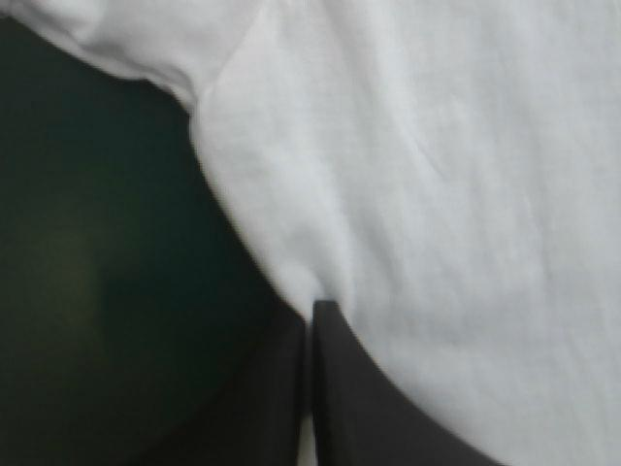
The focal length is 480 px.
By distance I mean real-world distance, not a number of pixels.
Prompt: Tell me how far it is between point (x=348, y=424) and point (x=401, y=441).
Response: roughly 8 mm

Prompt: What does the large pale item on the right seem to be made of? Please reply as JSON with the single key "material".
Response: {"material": "fabric"}

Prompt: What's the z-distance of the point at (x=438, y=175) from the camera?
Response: roughly 110 mm

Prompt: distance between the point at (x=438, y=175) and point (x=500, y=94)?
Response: roughly 23 mm

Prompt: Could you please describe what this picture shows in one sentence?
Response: It is a blurry close-up of soft, pale material with gentle folds against a very dark background, with a dark, narrow shape rising from the bottom edge.

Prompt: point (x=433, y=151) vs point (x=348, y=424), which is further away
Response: point (x=433, y=151)

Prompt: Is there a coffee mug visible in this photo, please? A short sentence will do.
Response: No, there is no coffee mug in view.

